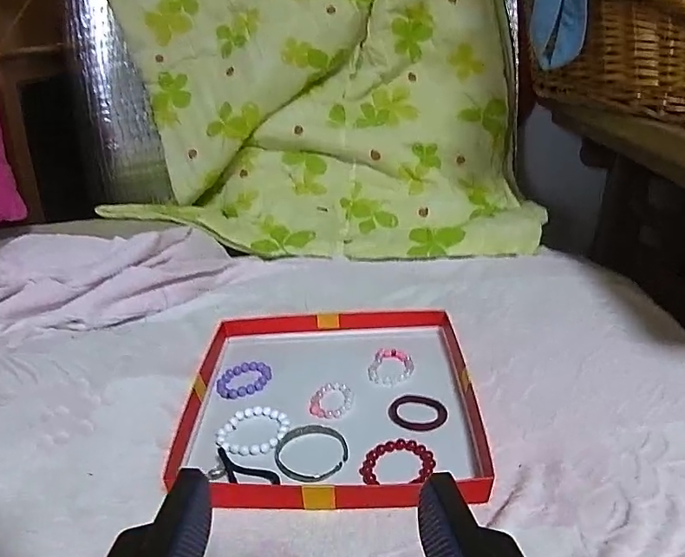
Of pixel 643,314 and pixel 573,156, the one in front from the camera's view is pixel 643,314.
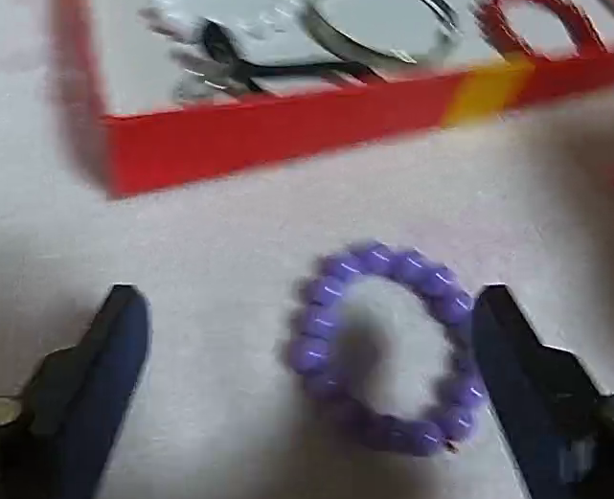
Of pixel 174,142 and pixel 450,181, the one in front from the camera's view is pixel 174,142.
